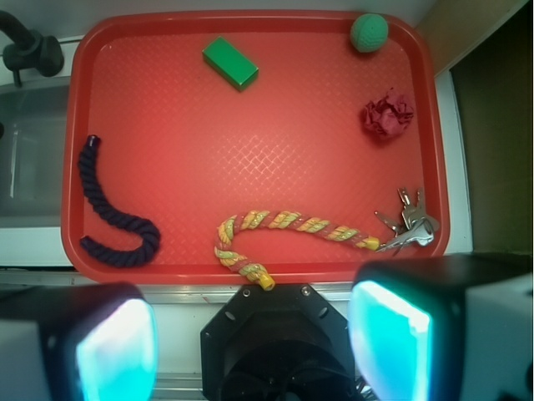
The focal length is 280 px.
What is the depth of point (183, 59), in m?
0.309
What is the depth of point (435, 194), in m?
0.289
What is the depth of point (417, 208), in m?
0.295
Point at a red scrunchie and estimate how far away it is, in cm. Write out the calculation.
Pixel: (386, 115)
Edge pixels: (365, 130), (410, 103)
Span in the image = √((410 − 365)² + (130 − 103)²) = 52 px
Physical span ≈ 5.7 cm
Distance = focal length × physical span ÷ span in the image = 280 × 5.7 ÷ 52 = 30.7 cm
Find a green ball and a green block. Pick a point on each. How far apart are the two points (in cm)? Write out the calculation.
Green ball: at (368, 32), depth ≈ 28.6 cm
Green block: at (230, 63), depth ≈ 30.0 cm
Offset across the image ≈ 15.3 cm
Depth offset = 30.0 − 28.6 = 1.4 cm
Straight-line distance = √(offset across the image² + depth offset²) = √(15.3² + 1.4²) = 15.4 cm
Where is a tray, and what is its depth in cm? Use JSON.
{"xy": [250, 150], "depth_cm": 30.1}
